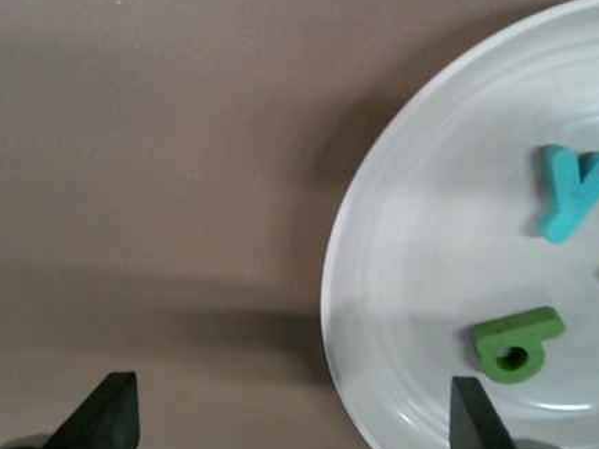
The camera's distance to the beige plate at (441, 235) comes out to 7.3 inches.
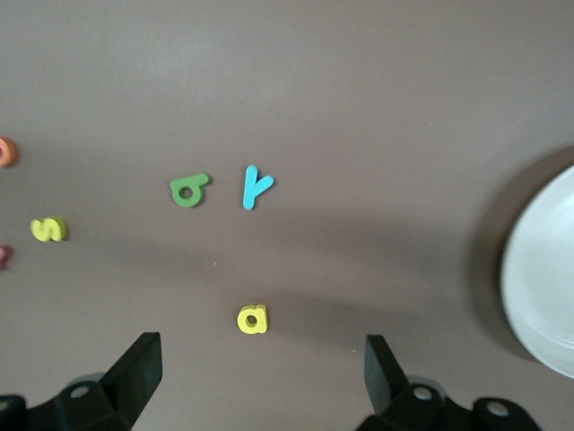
The camera's distance to the surface at (70, 346) comes out to 12.9 inches.
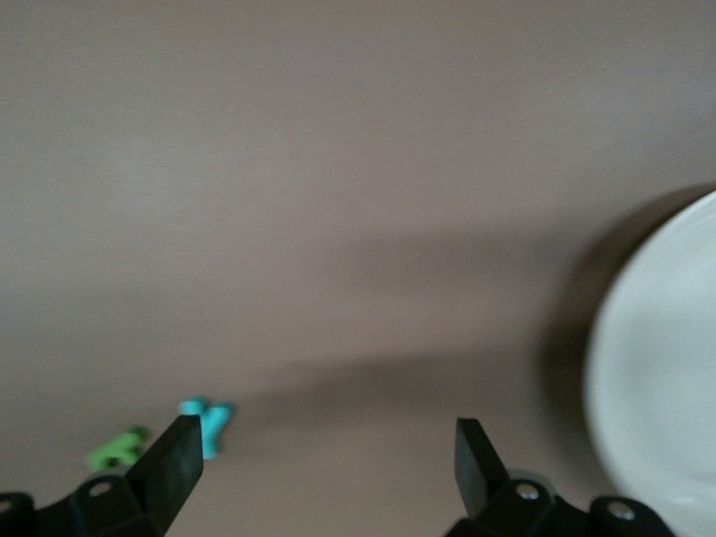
The camera's distance to the beige plate at (661, 369) comes out to 8.9 inches.
